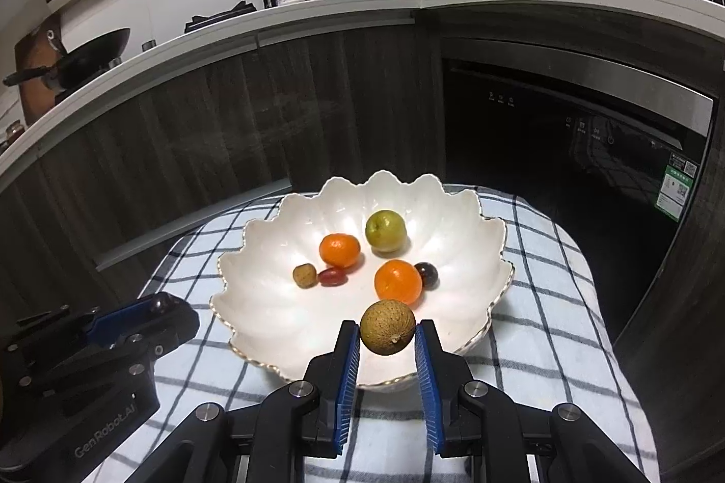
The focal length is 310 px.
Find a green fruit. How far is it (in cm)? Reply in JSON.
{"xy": [386, 233], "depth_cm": 34.2}
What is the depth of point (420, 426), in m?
0.21
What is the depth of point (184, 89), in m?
0.48
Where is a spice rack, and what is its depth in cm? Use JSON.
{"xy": [270, 0], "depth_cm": 68.5}
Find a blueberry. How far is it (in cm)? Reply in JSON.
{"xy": [426, 270], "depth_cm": 30.8}
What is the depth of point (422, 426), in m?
0.21
